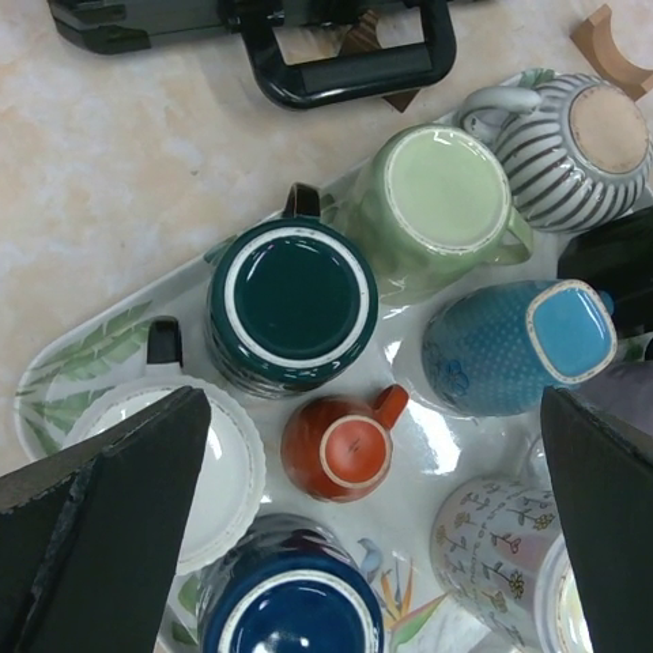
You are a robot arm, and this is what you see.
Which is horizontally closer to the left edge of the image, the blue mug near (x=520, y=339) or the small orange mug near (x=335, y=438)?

the small orange mug

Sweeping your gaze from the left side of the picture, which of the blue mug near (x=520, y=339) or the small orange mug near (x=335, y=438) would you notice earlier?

the small orange mug

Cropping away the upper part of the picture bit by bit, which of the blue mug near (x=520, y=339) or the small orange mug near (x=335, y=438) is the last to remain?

the small orange mug

